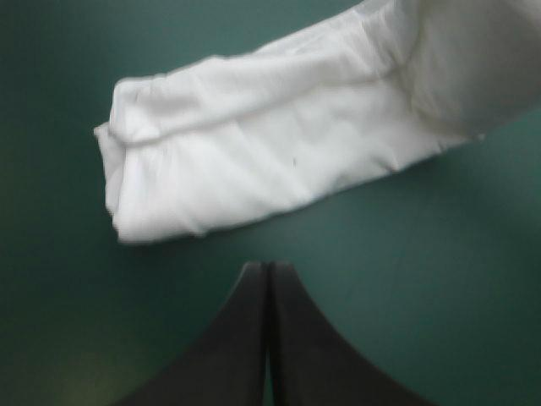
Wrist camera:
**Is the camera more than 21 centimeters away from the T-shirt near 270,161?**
Yes

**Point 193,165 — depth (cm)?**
29.8 centimeters

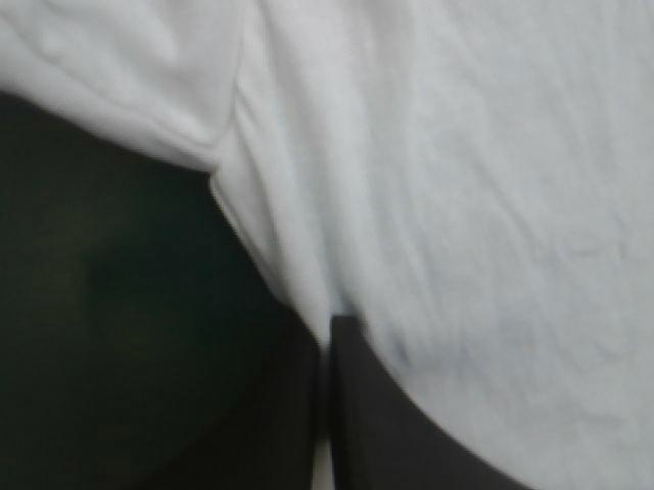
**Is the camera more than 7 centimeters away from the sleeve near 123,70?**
Yes

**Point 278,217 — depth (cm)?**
11.0 centimeters

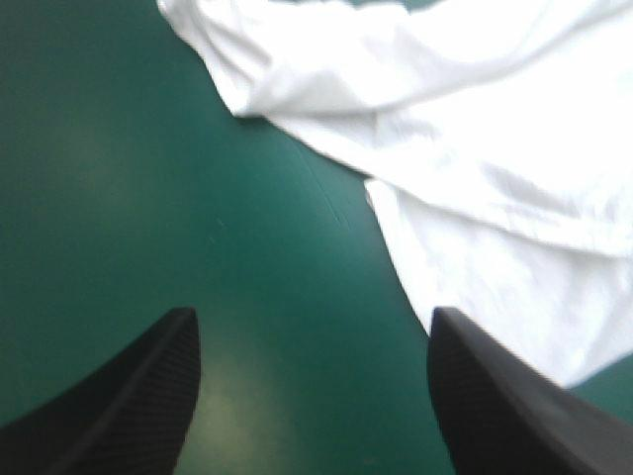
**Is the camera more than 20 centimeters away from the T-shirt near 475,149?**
Yes

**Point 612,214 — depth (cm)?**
29.5 centimeters

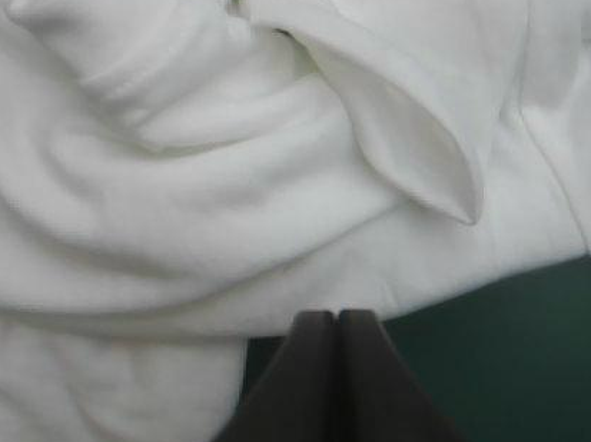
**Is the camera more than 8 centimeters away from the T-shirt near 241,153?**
Yes

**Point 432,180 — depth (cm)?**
18.1 centimeters

